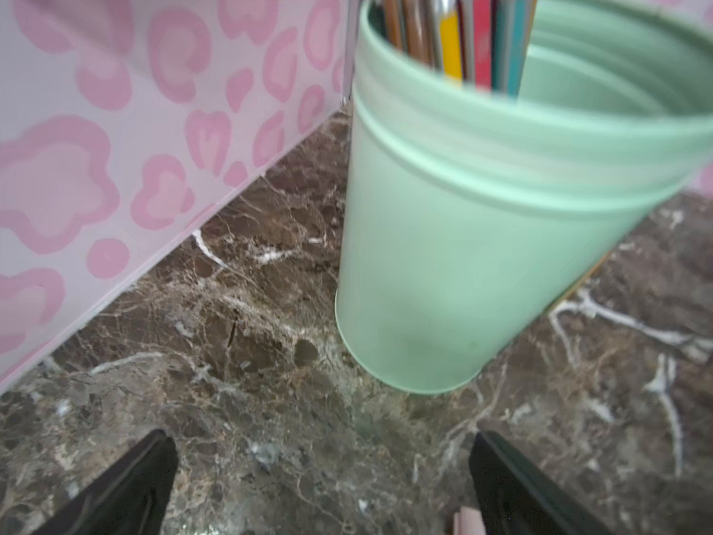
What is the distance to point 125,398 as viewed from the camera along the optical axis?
6.51 inches

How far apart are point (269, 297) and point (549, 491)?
17.5 cm

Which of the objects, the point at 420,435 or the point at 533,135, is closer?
the point at 533,135

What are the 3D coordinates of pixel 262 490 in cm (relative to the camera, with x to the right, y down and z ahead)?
(-4.7, 10.3, 15.0)

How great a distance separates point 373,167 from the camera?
108mm

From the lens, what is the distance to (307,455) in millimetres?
162

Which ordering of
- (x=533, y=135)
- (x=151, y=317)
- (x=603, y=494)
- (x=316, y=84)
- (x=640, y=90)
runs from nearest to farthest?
(x=533, y=135), (x=640, y=90), (x=603, y=494), (x=151, y=317), (x=316, y=84)

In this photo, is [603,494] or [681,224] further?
[681,224]

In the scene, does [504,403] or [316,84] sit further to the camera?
[316,84]

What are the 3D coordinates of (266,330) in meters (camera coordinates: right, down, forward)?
(-0.060, 0.038, 0.199)

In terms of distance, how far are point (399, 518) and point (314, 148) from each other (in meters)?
0.284

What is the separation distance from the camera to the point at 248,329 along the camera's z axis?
19.8 cm

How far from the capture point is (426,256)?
109 mm

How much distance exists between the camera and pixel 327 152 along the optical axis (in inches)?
12.29

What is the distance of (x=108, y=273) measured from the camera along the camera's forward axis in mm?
240

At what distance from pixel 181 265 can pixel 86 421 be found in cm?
10.4

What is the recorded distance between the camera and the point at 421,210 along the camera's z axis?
0.098m

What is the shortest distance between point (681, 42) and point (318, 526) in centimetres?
22.1

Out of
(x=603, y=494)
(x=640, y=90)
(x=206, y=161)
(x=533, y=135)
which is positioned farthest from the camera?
(x=206, y=161)

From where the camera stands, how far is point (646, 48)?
0.403 ft

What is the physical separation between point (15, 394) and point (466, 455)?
0.252 m

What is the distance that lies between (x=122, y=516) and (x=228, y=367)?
0.119 metres

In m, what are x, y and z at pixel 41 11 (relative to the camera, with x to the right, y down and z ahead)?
(-0.171, -0.130, 0.152)
